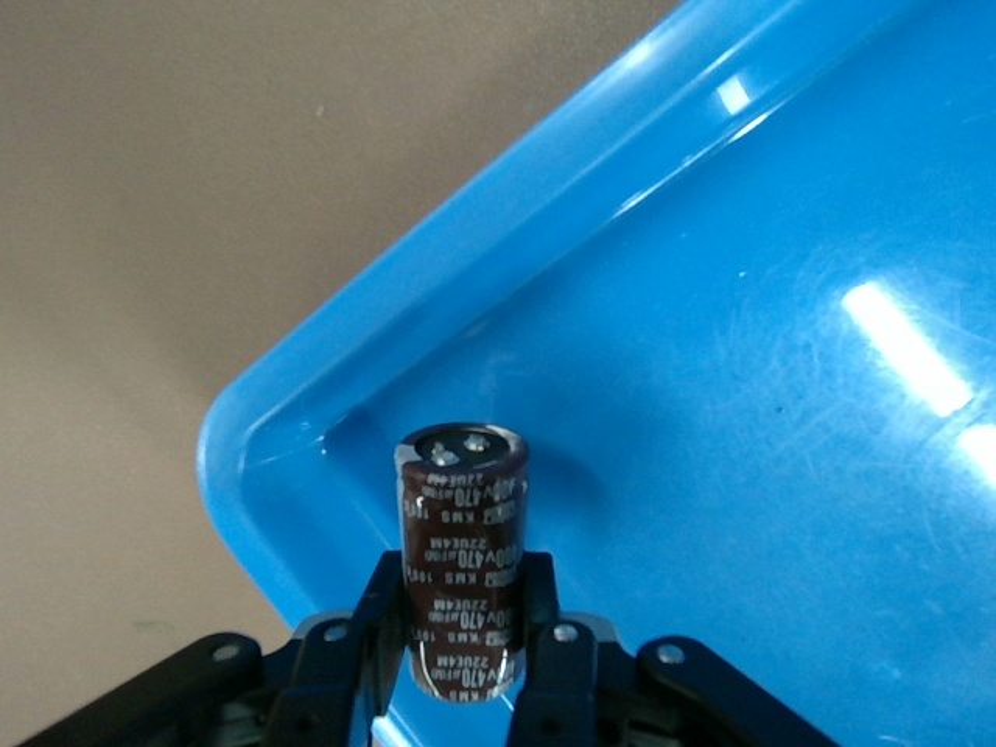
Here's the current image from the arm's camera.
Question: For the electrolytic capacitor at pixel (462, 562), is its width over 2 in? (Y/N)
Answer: N

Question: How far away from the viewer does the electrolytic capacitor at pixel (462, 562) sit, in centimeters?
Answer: Looks like 13.0 cm.

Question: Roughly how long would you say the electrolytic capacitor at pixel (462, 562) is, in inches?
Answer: around 2.6 in

